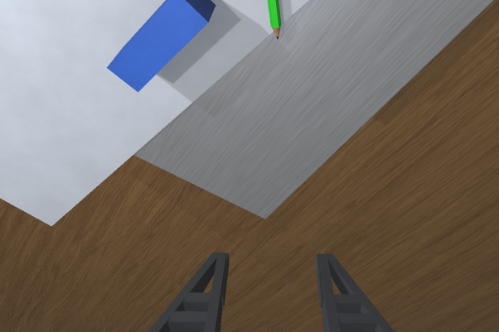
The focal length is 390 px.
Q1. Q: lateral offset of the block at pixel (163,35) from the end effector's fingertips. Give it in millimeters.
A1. Left: 95 millimeters.

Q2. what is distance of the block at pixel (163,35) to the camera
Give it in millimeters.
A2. 341 millimeters.

